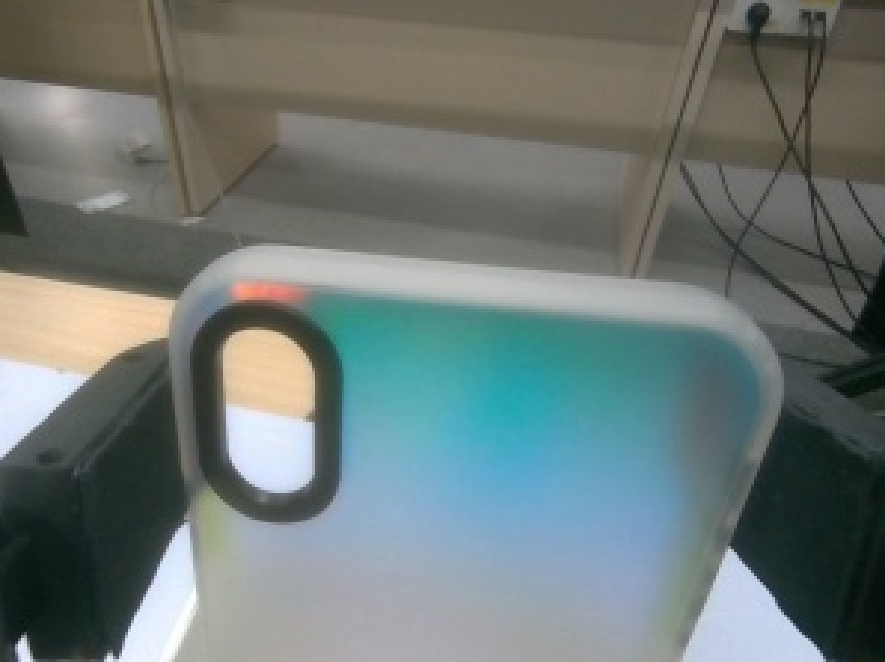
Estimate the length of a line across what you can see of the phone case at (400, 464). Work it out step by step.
Real span ~ 6.7 cm
Endpoints: (185, 464), (755, 464)
Span in pixels = 755 - 185 = 570 px
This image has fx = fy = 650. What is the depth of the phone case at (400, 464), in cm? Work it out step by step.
Distance = focal length * real span / span in pixels = 650 * 6.7 / 570 = 7.6 cm
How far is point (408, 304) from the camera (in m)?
0.068
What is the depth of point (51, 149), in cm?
211.1
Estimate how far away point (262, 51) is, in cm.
147.4
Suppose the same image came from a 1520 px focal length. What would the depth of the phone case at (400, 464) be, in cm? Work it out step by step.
Distance = focal length * real span / span in pixels = 1520 * 6.7 / 570 = 17.9 cm
